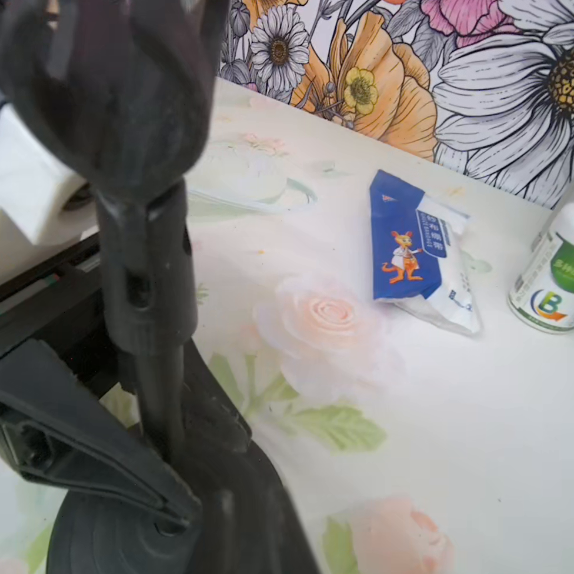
To line the gripper up with the blue packet, it needs to move 14.0 centimeters right.
Relative to the camera, the blue packet sits at a depth of 33.3 centimeters.
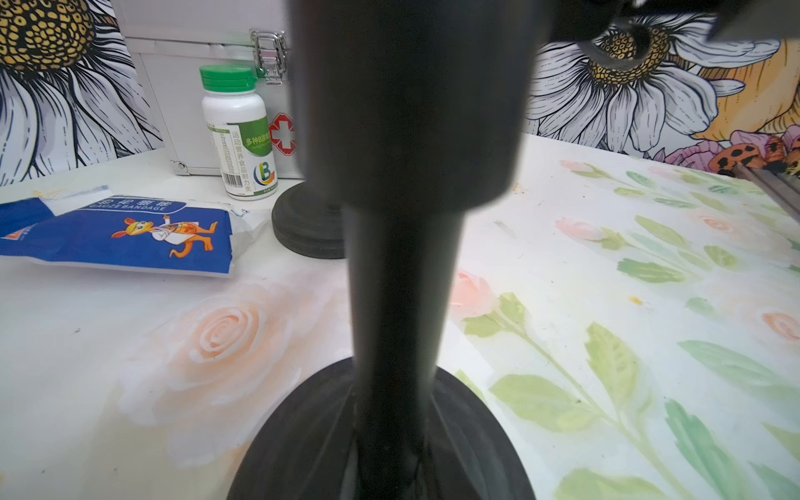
To line the gripper up with the white bottle, it needs to move 13.4 centimeters left.
Relative to the camera, the white bottle sits at a depth of 24.1 centimeters.
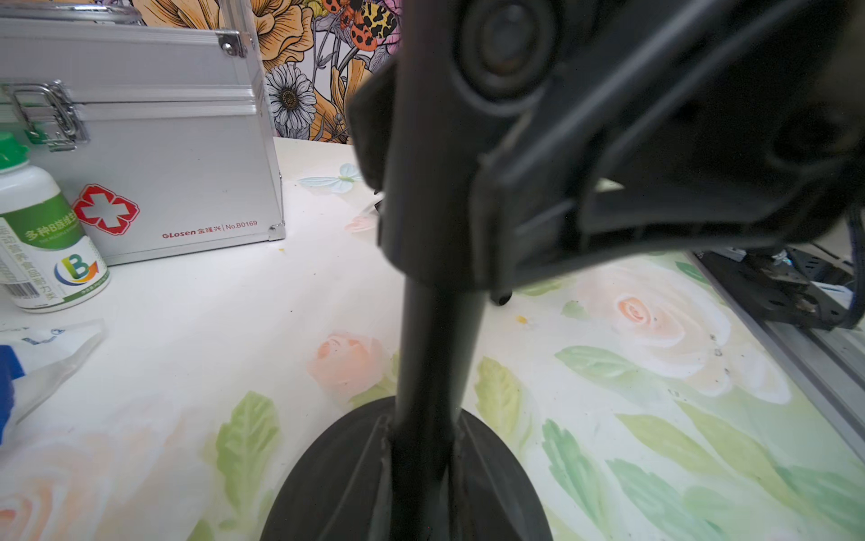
Relative to the camera, the black tube seen at (421, 440) sits at a depth of 7.3 centimeters.
